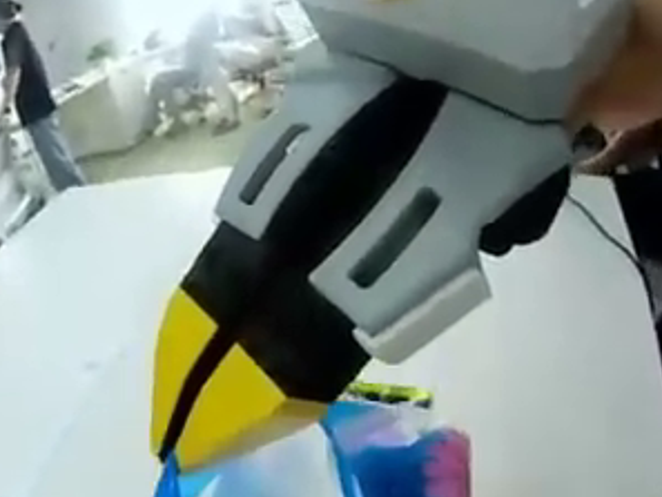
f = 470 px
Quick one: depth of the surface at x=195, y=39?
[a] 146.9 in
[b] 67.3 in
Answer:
[a] 146.9 in
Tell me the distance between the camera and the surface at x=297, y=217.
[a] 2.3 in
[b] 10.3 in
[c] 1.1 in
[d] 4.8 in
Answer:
[d] 4.8 in
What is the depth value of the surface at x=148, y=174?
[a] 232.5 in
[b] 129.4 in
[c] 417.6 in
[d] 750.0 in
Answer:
[b] 129.4 in
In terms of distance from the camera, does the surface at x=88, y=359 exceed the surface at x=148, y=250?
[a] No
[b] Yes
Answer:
[a] No
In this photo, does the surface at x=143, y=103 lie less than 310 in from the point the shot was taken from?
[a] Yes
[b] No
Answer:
[a] Yes
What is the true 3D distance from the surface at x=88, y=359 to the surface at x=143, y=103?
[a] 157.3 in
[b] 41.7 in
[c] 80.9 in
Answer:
[a] 157.3 in
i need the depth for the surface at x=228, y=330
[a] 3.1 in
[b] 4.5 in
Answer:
[b] 4.5 in
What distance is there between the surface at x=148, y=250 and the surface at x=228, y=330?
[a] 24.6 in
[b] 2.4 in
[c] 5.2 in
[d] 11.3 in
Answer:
[a] 24.6 in
